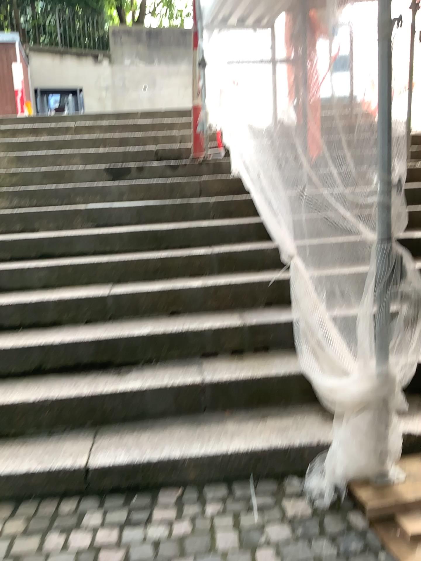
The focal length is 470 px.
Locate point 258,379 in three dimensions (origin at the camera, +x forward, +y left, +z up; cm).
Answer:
(239, -25, -54)

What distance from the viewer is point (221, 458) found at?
1993 mm

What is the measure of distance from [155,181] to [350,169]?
239 cm

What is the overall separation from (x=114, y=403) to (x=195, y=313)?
28.4 inches

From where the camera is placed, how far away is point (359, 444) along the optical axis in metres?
1.89

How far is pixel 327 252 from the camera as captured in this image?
241cm

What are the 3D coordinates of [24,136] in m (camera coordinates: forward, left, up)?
(4.92, 1.95, 1.46)

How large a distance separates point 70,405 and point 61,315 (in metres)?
0.69

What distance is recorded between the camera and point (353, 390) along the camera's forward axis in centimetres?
196

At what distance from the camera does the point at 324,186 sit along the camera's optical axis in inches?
93.9

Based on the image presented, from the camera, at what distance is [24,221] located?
3.56 m

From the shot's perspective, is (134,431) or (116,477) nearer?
(116,477)

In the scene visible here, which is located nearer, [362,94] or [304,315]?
[362,94]

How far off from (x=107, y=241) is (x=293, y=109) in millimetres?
1575

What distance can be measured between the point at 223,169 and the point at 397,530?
3.30 meters

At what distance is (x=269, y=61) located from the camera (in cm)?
306

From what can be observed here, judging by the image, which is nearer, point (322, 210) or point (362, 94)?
point (362, 94)

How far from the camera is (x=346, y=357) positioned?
7.35ft

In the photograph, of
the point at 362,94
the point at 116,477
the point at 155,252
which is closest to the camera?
the point at 362,94

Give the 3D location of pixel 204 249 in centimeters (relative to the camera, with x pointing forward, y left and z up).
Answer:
(328, 4, 17)

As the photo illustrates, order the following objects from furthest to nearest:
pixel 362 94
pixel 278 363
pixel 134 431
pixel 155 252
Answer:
pixel 155 252 → pixel 278 363 → pixel 134 431 → pixel 362 94

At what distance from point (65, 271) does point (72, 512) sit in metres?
1.69

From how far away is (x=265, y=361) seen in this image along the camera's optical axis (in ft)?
8.05
